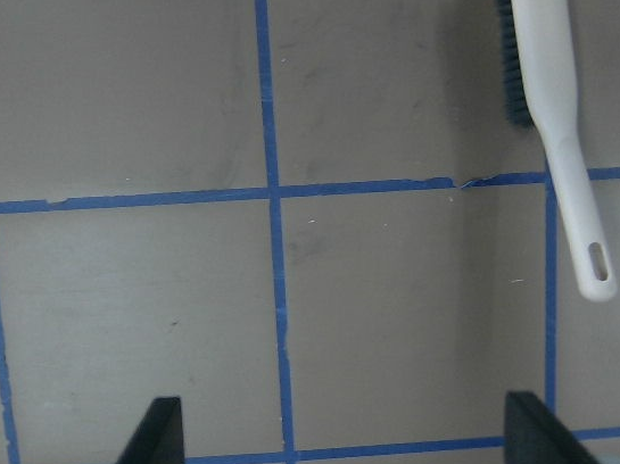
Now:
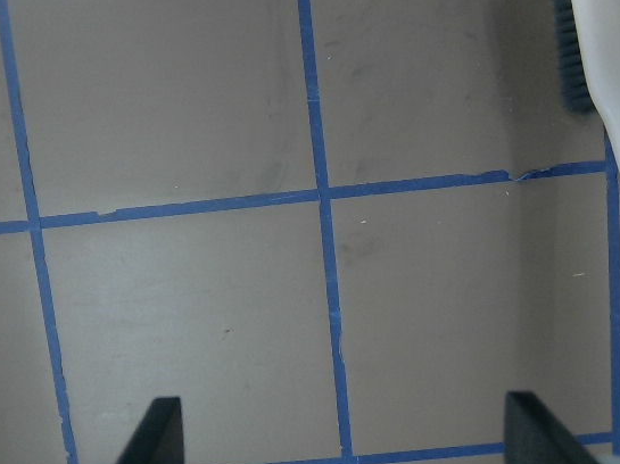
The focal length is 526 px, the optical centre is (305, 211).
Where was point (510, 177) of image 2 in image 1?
[454, 185]
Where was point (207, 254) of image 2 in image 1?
[156, 246]
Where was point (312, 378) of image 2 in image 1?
[256, 372]
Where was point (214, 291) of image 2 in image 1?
[162, 284]
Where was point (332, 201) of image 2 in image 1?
[282, 200]
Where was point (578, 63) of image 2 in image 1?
[518, 78]
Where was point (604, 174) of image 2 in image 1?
[543, 185]
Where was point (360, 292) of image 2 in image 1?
[306, 290]
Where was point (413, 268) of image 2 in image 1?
[358, 269]
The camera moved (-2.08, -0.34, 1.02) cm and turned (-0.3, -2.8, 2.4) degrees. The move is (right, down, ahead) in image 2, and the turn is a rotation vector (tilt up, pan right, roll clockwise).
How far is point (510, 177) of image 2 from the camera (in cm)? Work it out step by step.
Same point in image 1: (454, 185)
Lens distortion: small
Corrected for the turn = (454, 185) rotated by (0.3, 2.8, -2.4) degrees = (481, 175)
Parallax in x = 481 - 510 = -29 px
Pixels from centre = 481 - 305 = 176 px
Depth = (focal length × move right - pixels from centre × move ahead) / parallax = (526 × (-2.08) - 176 × 1.02) / (-29) = (-1094.08 - 179.52) / (-29) = -1273.6 / (-29) = 43.9 cm
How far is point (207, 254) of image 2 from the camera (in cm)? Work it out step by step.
Same point in image 1: (156, 246)
Lens distortion: small
Corrected for the turn = (156, 246) rotated by (0.3, 2.8, -2.4) degrees = (185, 248)
Parallax in x = 185 - 207 = -22 px
Pixels from centre = 185 - 305 = -120 px
Depth = (focal length × move right - pixels from centre × move ahead) / parallax = (526 × (-2.08) - (-120) × 1.02) / (-22) = (-1094.08 - (-122.4)) / (-22) = -971.68 / (-22) = 44.2 cm
